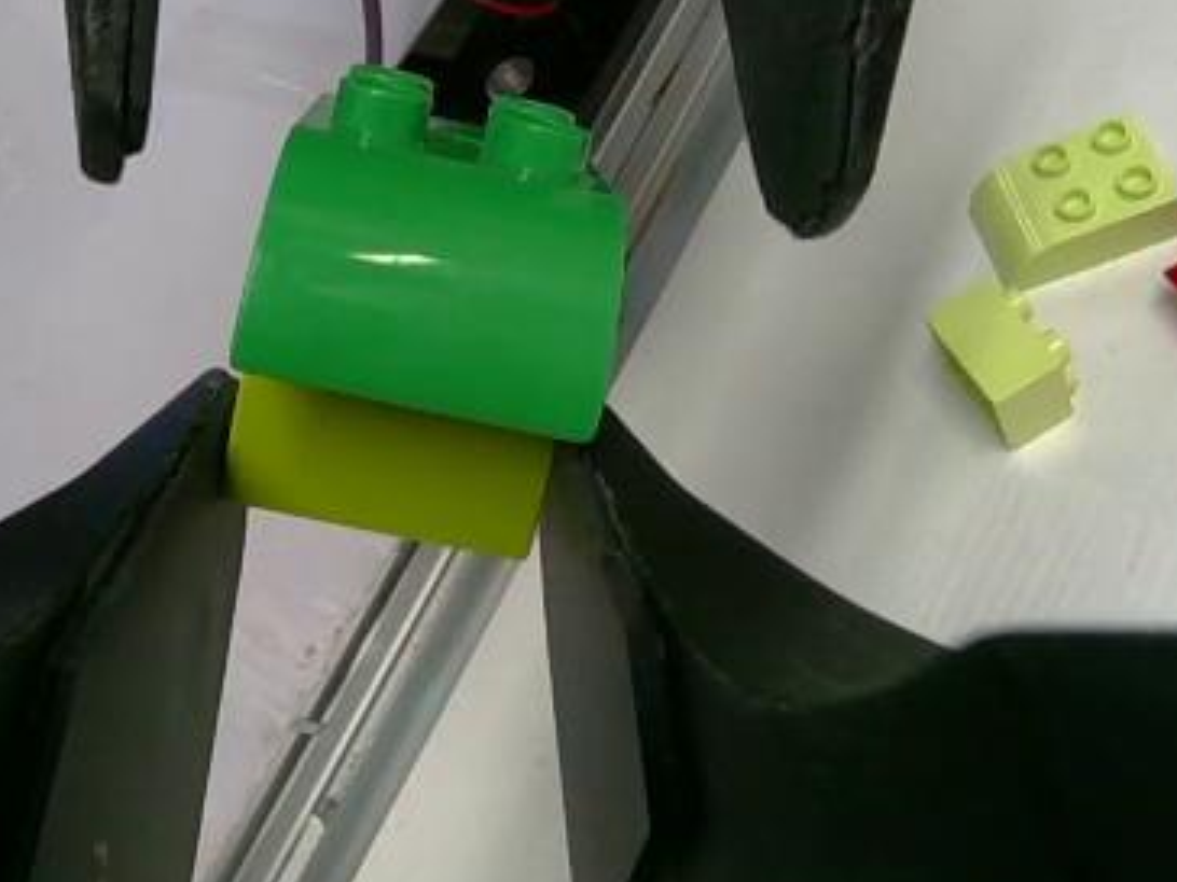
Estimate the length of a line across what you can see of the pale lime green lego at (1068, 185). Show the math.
Actual size ≈ 3.5 cm
Edge pixels: (1052, 144), (1098, 261)
Size in the image = √((1098 − 1052)² + (261 − 144)²) = 126 px
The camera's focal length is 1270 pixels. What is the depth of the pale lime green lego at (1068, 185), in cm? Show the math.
Distance = focal length × actual size ÷ size in the image = 1270 × 3.5 ÷ 126 = 35.3 cm
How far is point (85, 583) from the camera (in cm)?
8.6
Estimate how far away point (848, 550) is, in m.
0.343
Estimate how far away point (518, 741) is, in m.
0.362
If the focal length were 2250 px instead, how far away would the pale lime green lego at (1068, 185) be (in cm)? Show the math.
Distance = focal length × actual size ÷ size in the image = 2250 × 3.5 ÷ 126 = 62.5 cm
